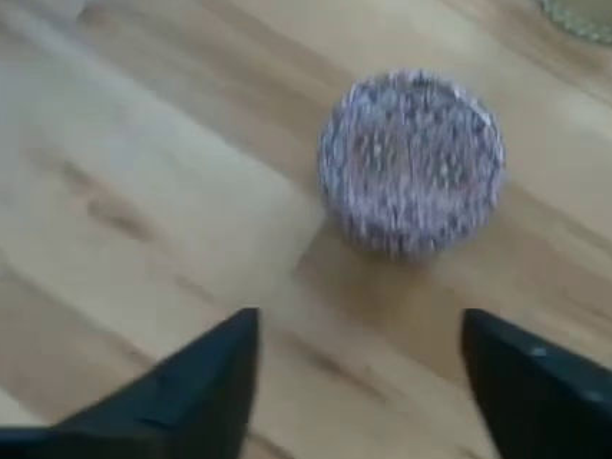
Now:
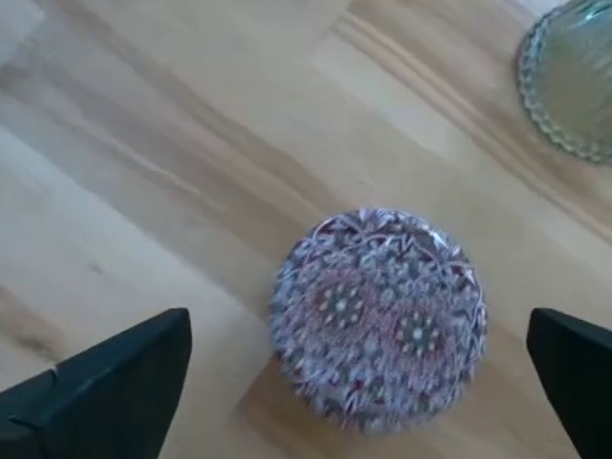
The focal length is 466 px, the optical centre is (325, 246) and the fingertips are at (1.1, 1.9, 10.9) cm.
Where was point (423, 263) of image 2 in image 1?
[446, 111]
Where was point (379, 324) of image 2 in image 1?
[410, 163]
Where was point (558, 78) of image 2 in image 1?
out of view
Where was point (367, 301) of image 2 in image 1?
[399, 145]
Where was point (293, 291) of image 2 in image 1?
[336, 139]
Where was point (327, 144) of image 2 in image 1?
[361, 46]
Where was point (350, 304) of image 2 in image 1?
[385, 148]
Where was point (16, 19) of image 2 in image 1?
out of view
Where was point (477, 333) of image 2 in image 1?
[497, 166]
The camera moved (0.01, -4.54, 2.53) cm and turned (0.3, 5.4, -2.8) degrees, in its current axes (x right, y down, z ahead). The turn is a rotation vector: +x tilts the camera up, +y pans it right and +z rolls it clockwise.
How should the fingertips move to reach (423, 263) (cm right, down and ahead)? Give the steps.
In image 1: (446, 111)
Lens distortion: small
With the camera's turn undone = (446, 111) rotated by (-0.3, -5.4, 2.8) degrees = (406, 121)
Parallax in y = 121 - 263 = -142 px
Pixels from centre = 121 - 246 = -125 px
Depth = (focal length × move down - pixels from centre × move ahead) / parallax = (466 × (-4.54) - (-125) × 2.53) / (-142) = (-2115.64 - (-316.25)) / (-142) = -1799.39 / (-142) = 12.7 cm
Right of the camera = (x - centre x) × depth / focal length = (423 - 325) × 12.7 / 466 = 2.7 cm
Down from the camera = (y - centre y) × depth / focal length = (263 - 246) × 12.7 / 466 = 0.5 cm
Offset = (right, down, depth) - fingertips = (2.7, 0.5, 12.7) - (1.1, 1.9, 10.9) = (1.6, -1.4, 1.8) cm
Between the fingers? no
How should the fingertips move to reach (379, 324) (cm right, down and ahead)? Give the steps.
In image 1: (410, 163)
Lens distortion: small
With the camera's turn undone = (410, 163) rotated by (-0.3, -5.4, 2.8) degrees = (369, 170)
Parallax in y = 170 - 324 = -154 px
Pixels from centre = 170 - 246 = -76 px
Depth = (focal length × move down - pixels from centre × move ahead) / parallax = (466 × (-4.54) - (-76) × 2.53) / (-154) = (-2115.64 - (-192.28)) / (-154) = -1923.36 / (-154) = 12.5 cm
Right of the camera = (x - centre x) × depth / focal length = (379 - 325) × 12.5 / 466 = 1.4 cm
Down from the camera = (y - centre y) × depth / focal length = (324 - 246) × 12.5 / 466 = 2.1 cm
Offset = (right, down, depth) - fingertips = (1.4, 2.1, 12.5) - (1.1, 1.9, 10.9) = (0.3, 0.2, 1.6) cm
Between the fingers? maybe
